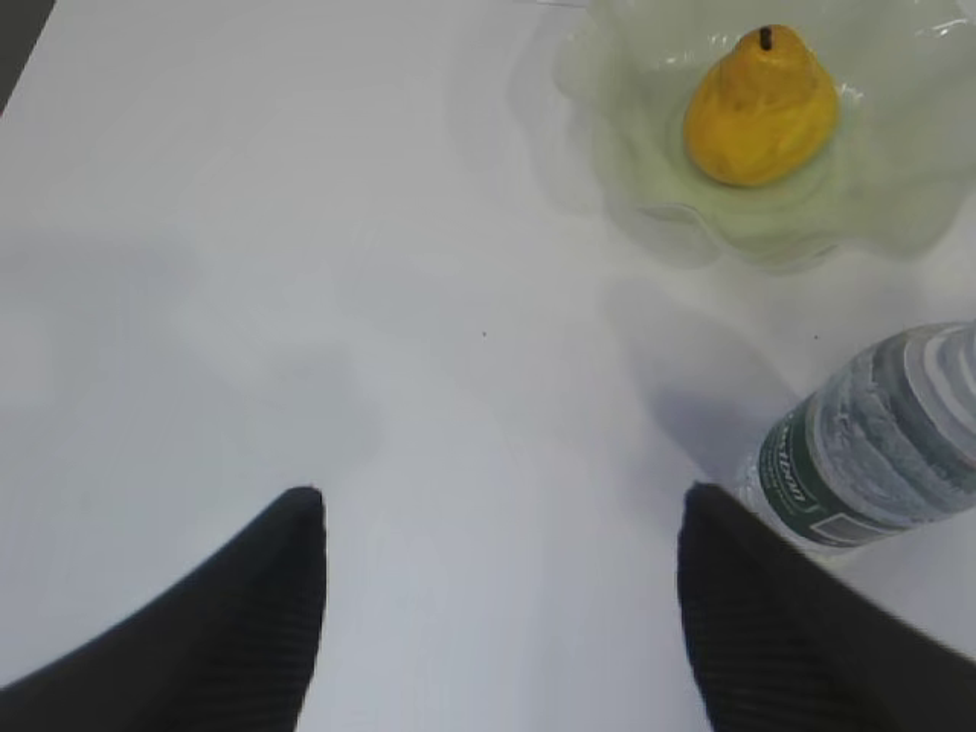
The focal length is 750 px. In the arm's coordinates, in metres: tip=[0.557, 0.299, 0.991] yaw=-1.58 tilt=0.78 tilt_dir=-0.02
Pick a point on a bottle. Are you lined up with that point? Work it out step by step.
Bottle: pixel (870, 461)
Going straight down, the gripper lands at: (485, 624)
Offset right in the picture ≈ 0.118 m
Offset up in the picture ≈ 0.043 m
Picture right, in the arm's axes = (cos(yaw), sin(yaw)) = (cos(-1.58), sin(-1.58)) = (-0.009, -1.000)
Picture up, in the arm's axes = (-sin(yaw), cos(yaw)) = (1.000, -0.009)
Move = offset right * picture right + offset up * picture up = 0.118 * (-0.009, -1.000) + 0.043 * (1.000, -0.009) = (0.042, -0.118) m
New position = tip + move = (0.557, 0.299) + (0.042, -0.118) = (0.599, 0.181) m
Length of the move = sqrt(0.042^2 + (-0.118)^2) = 0.125 m
Lined up (within 0.02 m)? 0.125 >= 0.02, so no
